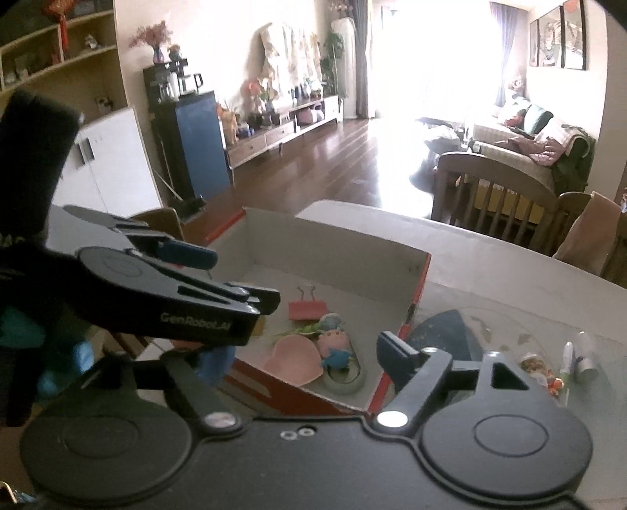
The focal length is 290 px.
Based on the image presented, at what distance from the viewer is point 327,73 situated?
143.14 inches

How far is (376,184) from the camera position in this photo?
2414 millimetres

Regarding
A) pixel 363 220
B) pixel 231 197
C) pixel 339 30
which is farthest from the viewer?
pixel 339 30

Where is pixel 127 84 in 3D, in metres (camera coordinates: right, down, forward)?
(-1.342, -1.401, 1.568)

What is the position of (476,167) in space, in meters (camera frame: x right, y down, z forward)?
(0.570, -0.342, 0.816)

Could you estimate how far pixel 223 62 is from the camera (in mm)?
2262

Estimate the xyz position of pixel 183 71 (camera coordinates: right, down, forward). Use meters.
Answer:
(-1.000, -1.623, 1.844)

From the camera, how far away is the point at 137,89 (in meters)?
1.66

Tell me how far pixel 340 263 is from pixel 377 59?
4829 mm

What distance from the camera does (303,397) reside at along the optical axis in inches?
8.72

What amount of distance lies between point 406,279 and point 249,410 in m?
0.25

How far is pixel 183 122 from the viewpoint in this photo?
180.0 cm

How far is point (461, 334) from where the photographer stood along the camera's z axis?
36.0cm

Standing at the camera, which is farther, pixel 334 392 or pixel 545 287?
pixel 545 287

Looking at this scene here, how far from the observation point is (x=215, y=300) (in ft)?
0.44

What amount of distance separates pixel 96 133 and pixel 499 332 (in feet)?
6.62

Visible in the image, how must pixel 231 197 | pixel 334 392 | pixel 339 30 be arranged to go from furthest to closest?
pixel 339 30, pixel 231 197, pixel 334 392

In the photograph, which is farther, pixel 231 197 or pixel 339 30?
pixel 339 30

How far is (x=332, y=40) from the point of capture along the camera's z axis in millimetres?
3337

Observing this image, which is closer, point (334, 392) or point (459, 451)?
point (459, 451)

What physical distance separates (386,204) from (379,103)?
310.1cm

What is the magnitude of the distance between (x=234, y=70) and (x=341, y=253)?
2957 millimetres

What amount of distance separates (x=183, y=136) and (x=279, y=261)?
189.1 centimetres
